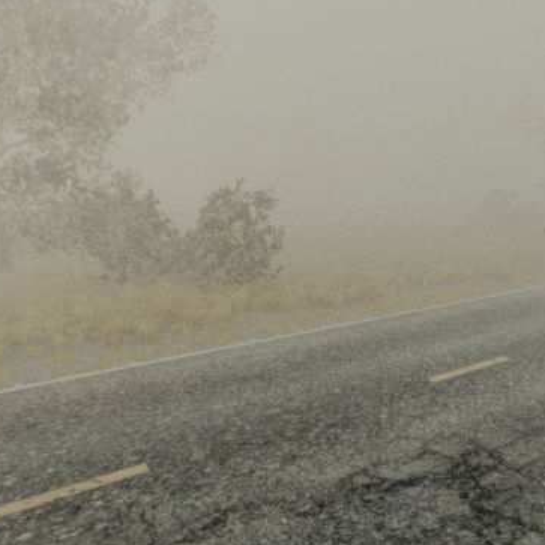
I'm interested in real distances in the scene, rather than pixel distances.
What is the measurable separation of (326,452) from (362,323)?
6.53m

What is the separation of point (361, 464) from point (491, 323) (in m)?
7.75

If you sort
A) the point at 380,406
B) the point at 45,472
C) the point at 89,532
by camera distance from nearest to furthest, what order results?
the point at 89,532, the point at 45,472, the point at 380,406

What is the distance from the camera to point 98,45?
16631mm

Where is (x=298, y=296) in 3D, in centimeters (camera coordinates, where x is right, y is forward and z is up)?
(73, 1523, -79)

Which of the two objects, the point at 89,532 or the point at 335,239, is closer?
the point at 89,532

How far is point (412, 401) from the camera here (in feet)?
25.2

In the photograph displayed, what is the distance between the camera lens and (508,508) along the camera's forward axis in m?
5.32

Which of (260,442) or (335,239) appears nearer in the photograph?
(260,442)

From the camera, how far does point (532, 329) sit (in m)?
11.8

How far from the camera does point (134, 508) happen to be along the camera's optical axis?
4.81m

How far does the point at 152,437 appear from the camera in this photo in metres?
6.23

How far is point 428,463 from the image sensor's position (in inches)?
237

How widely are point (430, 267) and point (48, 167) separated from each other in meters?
14.7

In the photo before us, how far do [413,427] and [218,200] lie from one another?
36.5ft

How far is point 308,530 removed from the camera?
471 cm

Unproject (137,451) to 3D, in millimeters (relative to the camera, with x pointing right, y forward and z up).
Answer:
(-1742, 5881, -2294)

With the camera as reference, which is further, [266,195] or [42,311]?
[266,195]

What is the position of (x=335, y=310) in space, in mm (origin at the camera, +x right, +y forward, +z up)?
(1714, 13859, -1098)

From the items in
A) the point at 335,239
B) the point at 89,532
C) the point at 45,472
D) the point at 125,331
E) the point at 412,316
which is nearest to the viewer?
the point at 89,532
